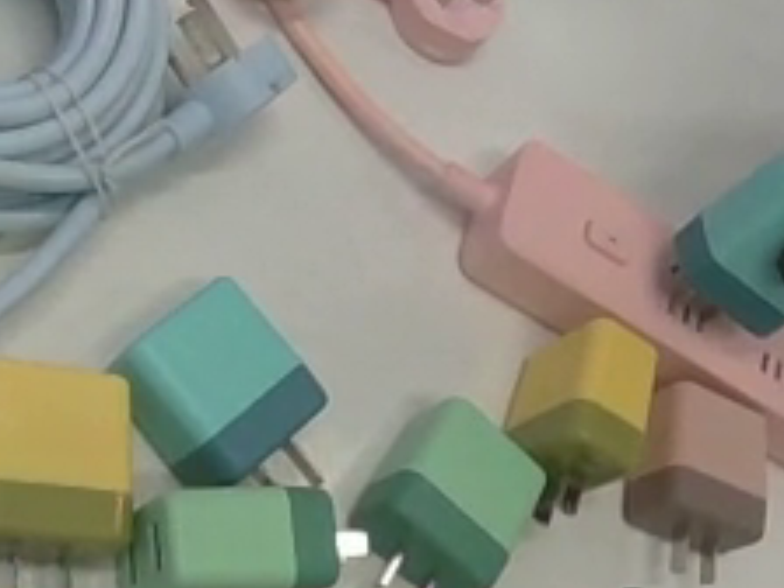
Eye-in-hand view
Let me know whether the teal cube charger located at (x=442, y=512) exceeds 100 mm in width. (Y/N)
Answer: N.
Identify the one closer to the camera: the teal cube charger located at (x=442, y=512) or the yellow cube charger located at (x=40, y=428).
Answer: The yellow cube charger.
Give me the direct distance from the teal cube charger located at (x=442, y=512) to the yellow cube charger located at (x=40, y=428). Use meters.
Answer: 0.115 m.
